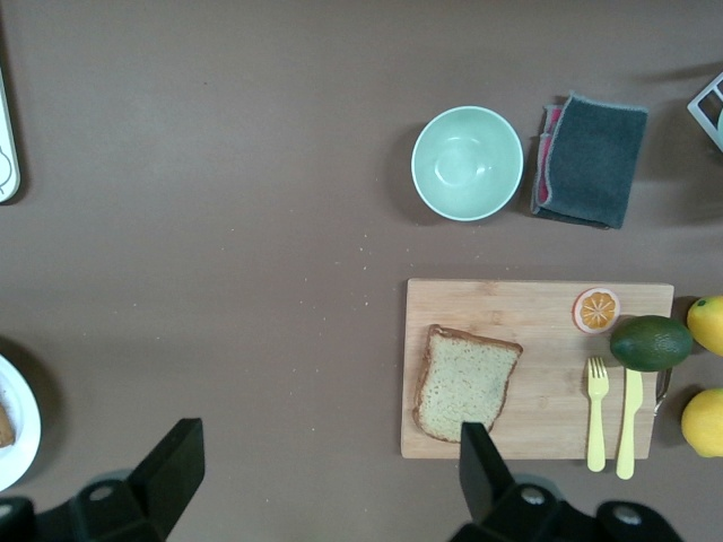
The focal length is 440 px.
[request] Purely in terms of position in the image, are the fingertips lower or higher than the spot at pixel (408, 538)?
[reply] higher
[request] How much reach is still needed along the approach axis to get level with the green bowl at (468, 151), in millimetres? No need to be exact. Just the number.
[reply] 354
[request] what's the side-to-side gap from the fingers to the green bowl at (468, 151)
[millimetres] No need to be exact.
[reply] right: 133
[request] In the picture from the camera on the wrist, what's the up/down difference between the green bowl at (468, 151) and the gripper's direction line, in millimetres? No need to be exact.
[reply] up: 158
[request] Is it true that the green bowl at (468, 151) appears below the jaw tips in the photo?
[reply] no
